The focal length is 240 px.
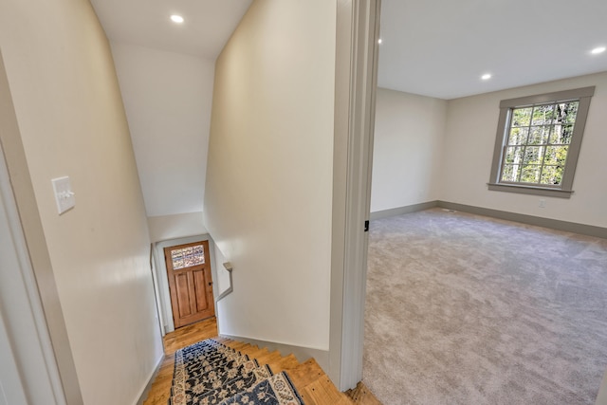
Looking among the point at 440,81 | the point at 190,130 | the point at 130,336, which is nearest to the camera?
the point at 130,336

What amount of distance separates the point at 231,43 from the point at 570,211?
5586mm

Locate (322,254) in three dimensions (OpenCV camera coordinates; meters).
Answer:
(0.10, 0.28, 1.26)

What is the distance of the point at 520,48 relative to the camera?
2730mm

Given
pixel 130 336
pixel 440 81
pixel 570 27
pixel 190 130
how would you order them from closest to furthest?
pixel 130 336 < pixel 570 27 < pixel 190 130 < pixel 440 81

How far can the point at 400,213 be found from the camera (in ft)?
17.2

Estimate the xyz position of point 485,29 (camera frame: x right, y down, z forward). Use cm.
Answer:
(177, -168, 233)

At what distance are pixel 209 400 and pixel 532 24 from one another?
404 centimetres

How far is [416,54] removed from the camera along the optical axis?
2893 millimetres

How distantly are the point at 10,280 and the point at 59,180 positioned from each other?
0.52 meters

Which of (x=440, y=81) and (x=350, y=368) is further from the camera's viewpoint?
(x=440, y=81)

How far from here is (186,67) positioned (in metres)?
2.77

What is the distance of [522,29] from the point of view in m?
2.31

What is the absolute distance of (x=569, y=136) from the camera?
12.9 feet

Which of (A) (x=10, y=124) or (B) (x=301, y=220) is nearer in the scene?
(A) (x=10, y=124)

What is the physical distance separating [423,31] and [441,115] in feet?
11.5

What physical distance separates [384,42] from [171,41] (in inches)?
86.5

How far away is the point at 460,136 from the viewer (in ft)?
17.1

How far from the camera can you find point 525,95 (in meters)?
4.24

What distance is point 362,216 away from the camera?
108 centimetres

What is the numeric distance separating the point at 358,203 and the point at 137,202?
9.74 feet

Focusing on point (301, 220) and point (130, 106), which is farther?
point (130, 106)

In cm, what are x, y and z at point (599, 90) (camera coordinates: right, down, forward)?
(436, -165, 351)
